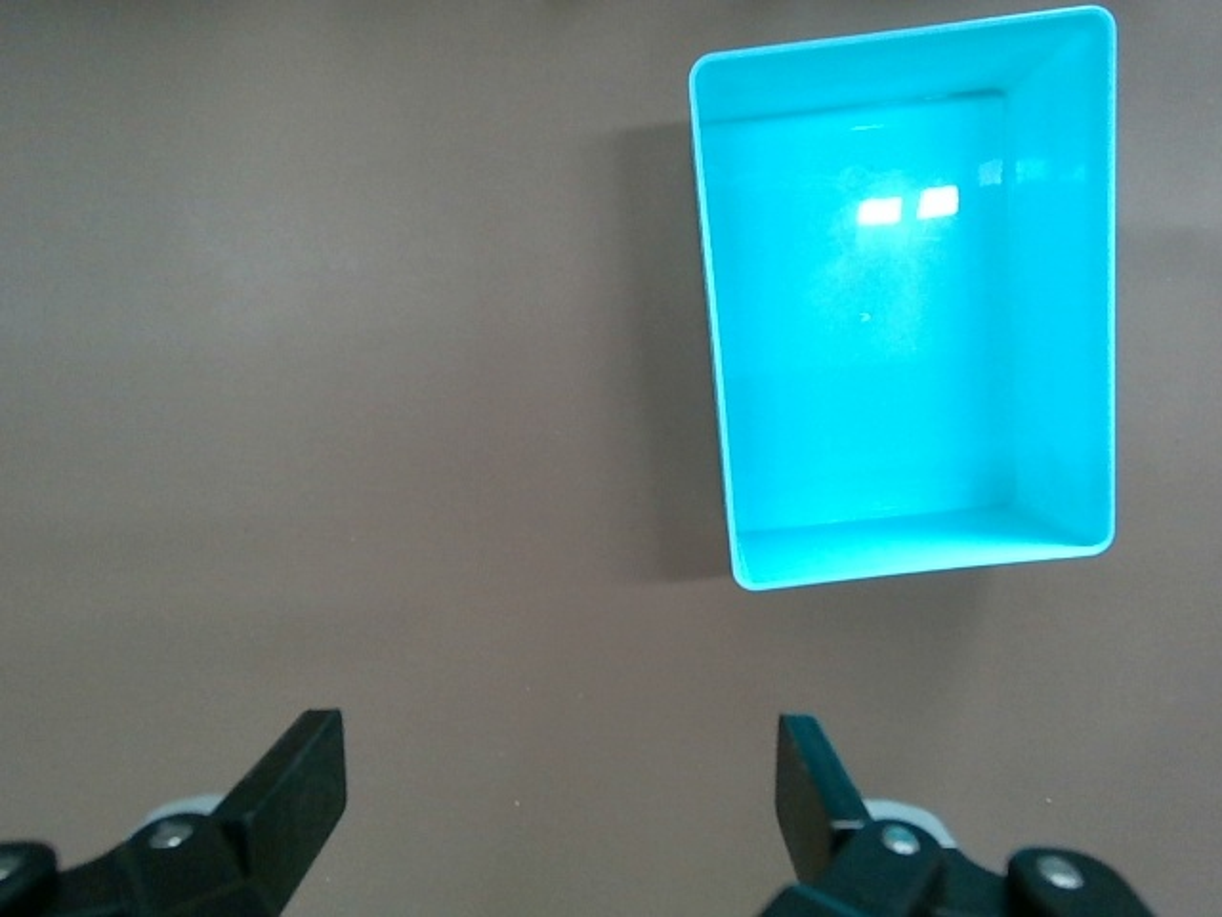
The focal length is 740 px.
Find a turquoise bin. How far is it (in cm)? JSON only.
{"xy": [905, 186], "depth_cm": 52.2}
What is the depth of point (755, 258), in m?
0.533
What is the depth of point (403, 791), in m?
0.609
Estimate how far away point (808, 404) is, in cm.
54.9
